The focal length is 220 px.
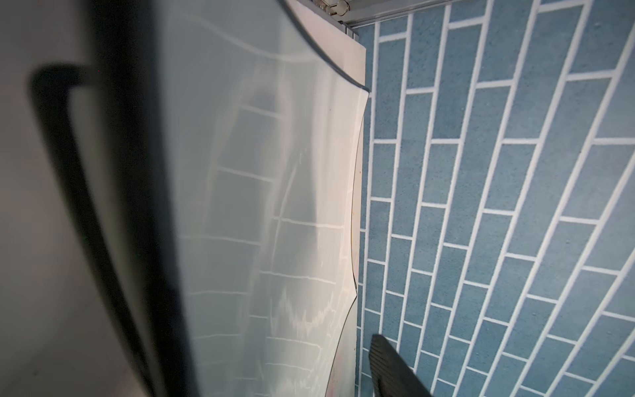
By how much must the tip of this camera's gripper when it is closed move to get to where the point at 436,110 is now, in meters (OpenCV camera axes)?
(0.177, -0.188, 0.213)

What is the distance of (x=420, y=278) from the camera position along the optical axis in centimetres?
41.3

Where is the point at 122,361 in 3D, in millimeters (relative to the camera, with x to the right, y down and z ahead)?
(-64, 46, 77)

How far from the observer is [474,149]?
304 millimetres

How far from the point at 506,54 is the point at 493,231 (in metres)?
0.215

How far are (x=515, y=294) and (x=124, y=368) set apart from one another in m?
0.482

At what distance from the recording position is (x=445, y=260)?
1.246 ft

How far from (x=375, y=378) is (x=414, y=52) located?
35.1 centimetres

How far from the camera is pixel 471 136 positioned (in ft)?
0.986

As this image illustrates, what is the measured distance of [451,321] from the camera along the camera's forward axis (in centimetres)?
41.8

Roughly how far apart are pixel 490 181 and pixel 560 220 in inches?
3.69

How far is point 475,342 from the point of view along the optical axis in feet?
1.354

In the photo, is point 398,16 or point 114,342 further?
point 398,16

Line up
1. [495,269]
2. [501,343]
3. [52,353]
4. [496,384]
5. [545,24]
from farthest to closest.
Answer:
[496,384], [501,343], [495,269], [545,24], [52,353]

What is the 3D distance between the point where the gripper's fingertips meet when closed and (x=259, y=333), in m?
0.067

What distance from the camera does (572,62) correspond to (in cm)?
24.0

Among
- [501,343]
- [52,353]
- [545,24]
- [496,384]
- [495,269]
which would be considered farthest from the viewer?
[496,384]

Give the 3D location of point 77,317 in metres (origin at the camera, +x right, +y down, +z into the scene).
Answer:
(-0.067, 0.027, 0.064)

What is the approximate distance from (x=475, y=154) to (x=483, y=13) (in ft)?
0.489

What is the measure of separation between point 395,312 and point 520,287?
0.210 meters

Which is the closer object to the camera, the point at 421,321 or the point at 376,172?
the point at 376,172

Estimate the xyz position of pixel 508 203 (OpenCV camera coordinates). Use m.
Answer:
(0.279, -0.018, 0.311)

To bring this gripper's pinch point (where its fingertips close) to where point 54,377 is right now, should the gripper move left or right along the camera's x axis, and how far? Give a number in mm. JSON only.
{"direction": "left", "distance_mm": 70}

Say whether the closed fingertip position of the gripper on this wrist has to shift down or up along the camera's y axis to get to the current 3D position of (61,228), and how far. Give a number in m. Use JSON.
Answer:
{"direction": "up", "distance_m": 0.048}

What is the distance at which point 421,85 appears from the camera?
0.303 meters

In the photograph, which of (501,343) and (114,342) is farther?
(501,343)

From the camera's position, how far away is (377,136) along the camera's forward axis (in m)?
0.352
